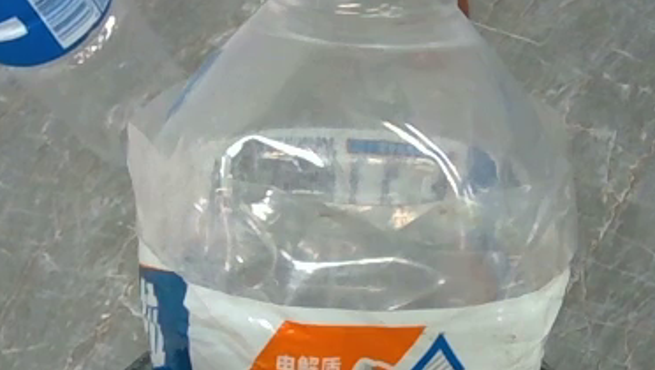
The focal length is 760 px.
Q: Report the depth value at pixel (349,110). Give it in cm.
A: 9.6 centimeters
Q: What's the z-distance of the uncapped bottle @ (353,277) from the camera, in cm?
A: 9.2 centimeters
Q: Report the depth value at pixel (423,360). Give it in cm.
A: 9.3 centimeters
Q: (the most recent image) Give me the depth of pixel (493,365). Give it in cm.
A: 9.6 centimeters
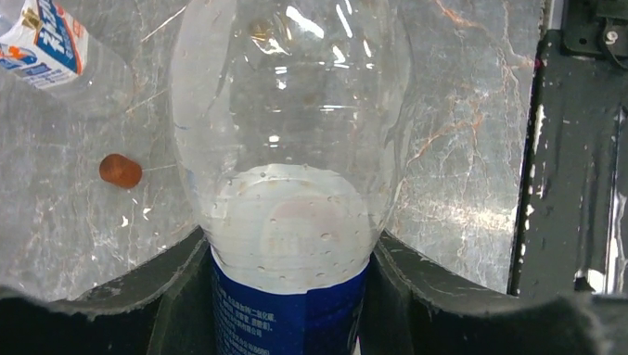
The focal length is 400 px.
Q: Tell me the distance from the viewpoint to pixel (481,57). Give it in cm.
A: 37.5 centimeters
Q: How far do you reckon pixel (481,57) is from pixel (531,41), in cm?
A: 4.6 centimeters
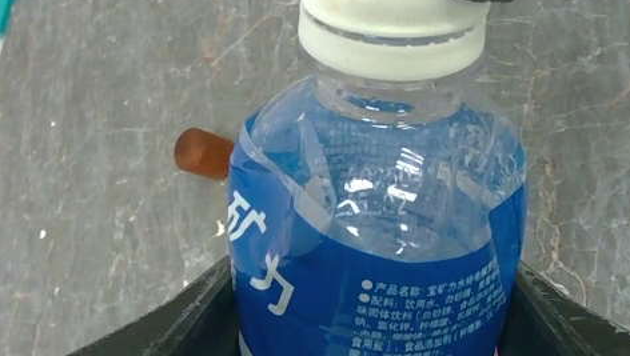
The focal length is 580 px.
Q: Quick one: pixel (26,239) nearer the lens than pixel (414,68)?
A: no
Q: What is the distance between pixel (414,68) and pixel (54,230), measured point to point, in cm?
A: 47.6 centimeters
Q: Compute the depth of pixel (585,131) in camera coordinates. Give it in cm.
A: 26.7 centimeters
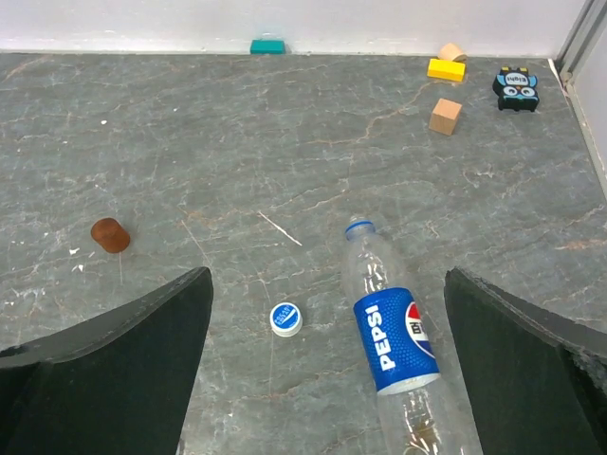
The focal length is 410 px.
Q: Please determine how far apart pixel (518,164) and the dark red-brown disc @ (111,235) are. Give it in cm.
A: 47.3 centimeters
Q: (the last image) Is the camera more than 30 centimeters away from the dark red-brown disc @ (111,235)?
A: yes
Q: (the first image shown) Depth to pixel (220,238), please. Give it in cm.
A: 9.4 centimeters
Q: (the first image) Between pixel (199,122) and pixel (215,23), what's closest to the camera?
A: pixel (199,122)
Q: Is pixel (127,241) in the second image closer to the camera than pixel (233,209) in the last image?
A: yes
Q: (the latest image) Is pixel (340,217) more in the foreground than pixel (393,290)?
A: no
